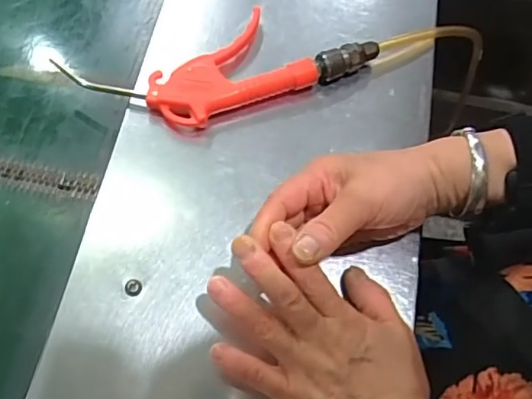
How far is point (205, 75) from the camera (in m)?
0.42
